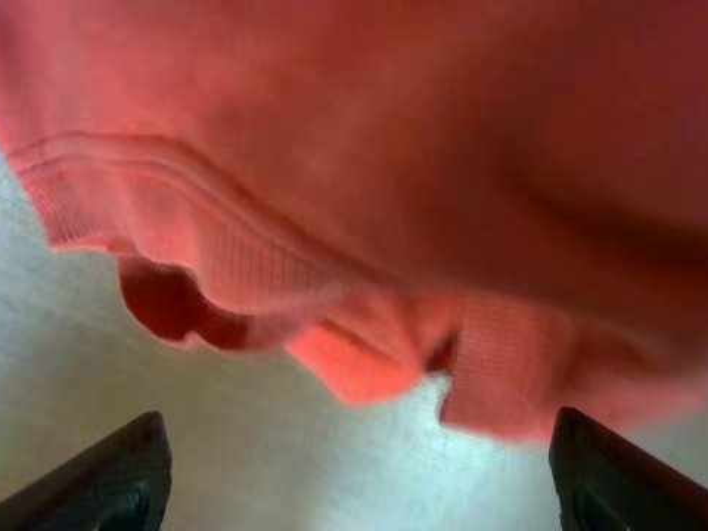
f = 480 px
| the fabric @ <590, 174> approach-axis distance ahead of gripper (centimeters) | 2.3 |
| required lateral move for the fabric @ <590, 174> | right |
